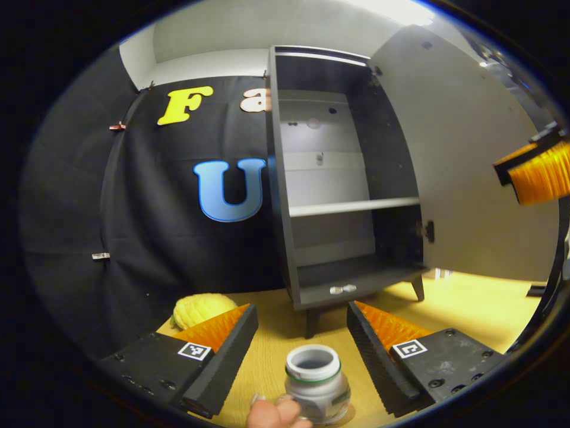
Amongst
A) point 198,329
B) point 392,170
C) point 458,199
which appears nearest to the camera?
point 198,329

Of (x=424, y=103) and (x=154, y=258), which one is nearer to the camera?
(x=424, y=103)

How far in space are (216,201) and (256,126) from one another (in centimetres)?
50.3

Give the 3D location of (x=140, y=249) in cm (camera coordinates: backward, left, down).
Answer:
(-75.0, 74.4, 19.7)

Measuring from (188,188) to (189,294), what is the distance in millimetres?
598

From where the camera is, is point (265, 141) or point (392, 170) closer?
point (392, 170)

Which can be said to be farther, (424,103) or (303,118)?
(303,118)

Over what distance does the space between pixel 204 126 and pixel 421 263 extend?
117.9cm

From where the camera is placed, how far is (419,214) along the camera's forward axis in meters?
0.425

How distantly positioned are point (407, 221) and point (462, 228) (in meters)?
0.206

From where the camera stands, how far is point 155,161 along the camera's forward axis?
802 mm

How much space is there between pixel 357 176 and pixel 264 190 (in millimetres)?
443

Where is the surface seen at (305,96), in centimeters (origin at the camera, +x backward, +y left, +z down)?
(-69.9, -7.9, -60.2)

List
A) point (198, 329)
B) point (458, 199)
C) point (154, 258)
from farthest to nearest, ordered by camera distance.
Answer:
1. point (154, 258)
2. point (458, 199)
3. point (198, 329)

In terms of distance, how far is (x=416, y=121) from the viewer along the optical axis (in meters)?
0.366

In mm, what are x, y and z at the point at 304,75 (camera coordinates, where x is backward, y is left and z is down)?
(-568, -64, -635)

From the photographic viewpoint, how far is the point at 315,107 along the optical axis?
0.701 meters

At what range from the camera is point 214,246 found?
84.9 centimetres

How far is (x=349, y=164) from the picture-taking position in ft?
2.296

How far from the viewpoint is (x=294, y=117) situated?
688 mm

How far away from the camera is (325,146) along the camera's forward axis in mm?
694

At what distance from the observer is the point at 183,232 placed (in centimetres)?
81.8

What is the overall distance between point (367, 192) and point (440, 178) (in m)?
0.369
